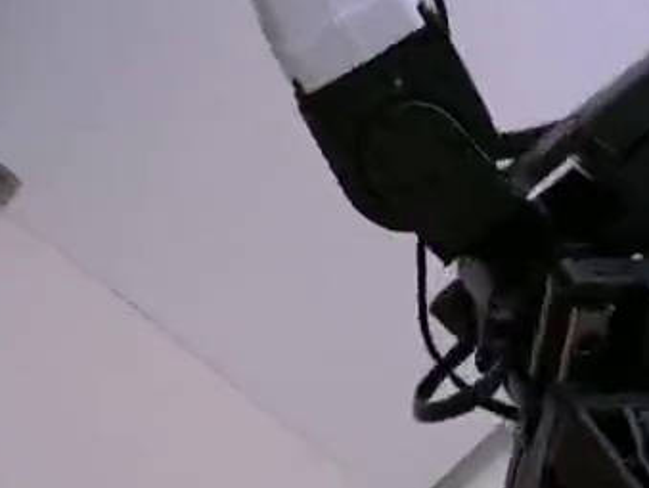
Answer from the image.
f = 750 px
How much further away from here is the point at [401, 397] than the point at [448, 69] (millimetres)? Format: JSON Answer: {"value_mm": 618}
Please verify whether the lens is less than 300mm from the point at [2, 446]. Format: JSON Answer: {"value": false}
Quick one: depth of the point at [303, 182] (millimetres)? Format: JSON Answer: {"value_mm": 823}
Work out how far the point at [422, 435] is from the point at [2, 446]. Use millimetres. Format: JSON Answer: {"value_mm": 511}
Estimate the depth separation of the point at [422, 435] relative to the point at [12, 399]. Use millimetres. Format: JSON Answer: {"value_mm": 301}
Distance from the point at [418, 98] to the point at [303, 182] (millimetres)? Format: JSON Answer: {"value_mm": 561}
